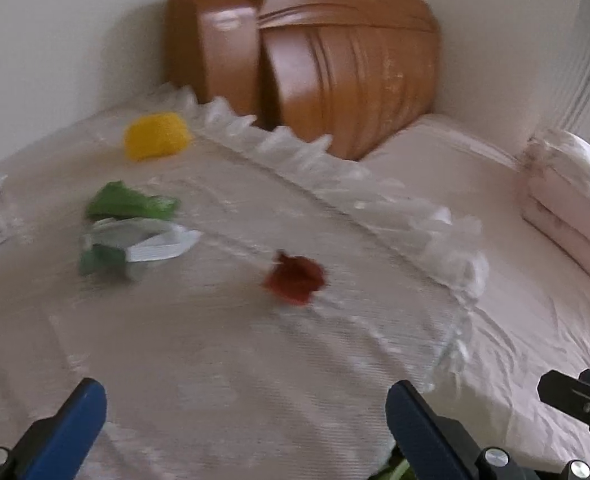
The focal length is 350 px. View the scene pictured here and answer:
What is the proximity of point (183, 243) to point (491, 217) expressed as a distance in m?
1.082

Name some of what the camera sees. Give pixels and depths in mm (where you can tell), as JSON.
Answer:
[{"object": "red wrapper", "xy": [294, 281], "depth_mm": 270}, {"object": "lace-covered table", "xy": [196, 376]}]

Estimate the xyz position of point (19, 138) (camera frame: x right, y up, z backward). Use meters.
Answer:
(-0.400, 0.173, -0.386)

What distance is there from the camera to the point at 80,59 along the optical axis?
409mm

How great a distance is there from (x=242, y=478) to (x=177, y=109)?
503mm

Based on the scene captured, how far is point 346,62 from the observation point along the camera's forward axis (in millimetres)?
786

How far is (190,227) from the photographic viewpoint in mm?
323

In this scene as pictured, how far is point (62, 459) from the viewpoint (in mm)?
62

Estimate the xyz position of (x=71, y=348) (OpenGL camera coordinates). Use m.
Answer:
(-0.168, -0.078, -0.213)

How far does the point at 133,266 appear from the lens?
0.915ft

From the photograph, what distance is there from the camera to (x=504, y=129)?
4.901ft

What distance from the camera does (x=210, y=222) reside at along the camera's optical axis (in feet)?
1.088

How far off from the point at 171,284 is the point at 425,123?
1479 mm

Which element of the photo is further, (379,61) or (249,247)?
(379,61)

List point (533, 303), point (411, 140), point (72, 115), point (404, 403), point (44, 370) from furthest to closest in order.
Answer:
1. point (411, 140)
2. point (533, 303)
3. point (72, 115)
4. point (44, 370)
5. point (404, 403)

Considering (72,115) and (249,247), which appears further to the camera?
(72,115)

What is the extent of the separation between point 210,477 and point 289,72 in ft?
2.164

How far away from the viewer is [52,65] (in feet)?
1.230
